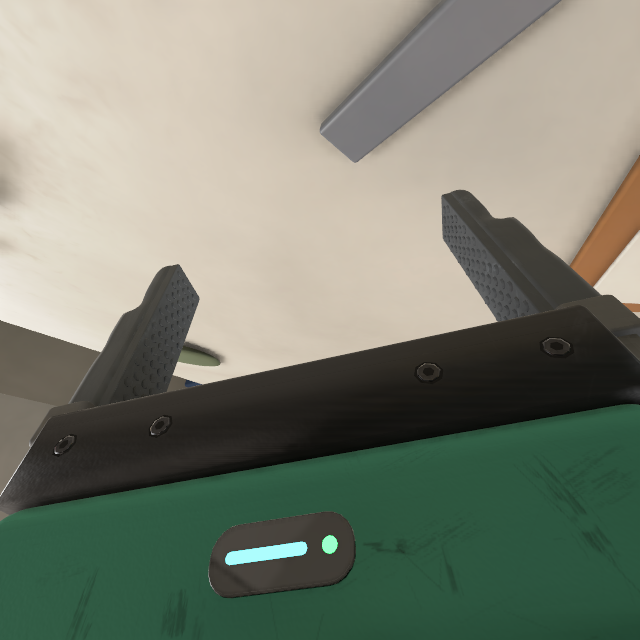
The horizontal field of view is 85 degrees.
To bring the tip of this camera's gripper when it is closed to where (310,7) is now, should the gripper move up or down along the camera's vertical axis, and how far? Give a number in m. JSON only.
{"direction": "up", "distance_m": 0.128}

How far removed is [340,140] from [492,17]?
9.9 centimetres

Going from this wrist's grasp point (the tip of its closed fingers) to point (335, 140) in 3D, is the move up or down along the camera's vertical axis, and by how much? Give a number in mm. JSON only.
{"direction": "up", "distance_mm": 89}

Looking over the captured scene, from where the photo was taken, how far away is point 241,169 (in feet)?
0.934

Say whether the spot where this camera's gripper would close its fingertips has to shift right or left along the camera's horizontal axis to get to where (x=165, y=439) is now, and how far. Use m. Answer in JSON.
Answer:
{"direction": "left", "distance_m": 0.024}

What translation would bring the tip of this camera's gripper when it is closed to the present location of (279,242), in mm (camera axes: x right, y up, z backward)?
(-38, 52, -218)

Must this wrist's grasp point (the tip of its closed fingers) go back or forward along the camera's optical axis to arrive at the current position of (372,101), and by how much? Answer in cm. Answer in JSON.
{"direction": "forward", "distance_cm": 5.4}

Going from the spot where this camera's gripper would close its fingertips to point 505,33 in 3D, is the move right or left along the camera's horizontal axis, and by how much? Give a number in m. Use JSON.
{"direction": "right", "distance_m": 0.091}

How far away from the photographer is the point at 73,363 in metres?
2.793

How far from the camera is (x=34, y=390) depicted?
2.610m

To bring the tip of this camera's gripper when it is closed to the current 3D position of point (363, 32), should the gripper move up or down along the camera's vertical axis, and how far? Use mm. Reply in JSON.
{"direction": "up", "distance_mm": 120}

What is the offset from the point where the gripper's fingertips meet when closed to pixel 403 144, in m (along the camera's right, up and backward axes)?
(0.061, 0.089, -0.087)

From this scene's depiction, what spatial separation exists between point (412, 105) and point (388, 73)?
0.075 feet

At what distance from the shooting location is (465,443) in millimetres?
49

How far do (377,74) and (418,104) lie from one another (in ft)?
0.094

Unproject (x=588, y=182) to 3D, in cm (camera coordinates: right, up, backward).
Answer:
(18.1, 9.3, -23.6)

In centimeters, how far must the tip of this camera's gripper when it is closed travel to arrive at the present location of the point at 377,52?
12.7

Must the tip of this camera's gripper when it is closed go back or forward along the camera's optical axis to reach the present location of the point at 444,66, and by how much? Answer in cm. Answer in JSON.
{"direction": "forward", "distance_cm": 3.1}

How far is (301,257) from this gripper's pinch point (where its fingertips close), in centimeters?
23.9

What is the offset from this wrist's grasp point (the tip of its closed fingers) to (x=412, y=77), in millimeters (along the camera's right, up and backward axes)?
(54, 101, -38)
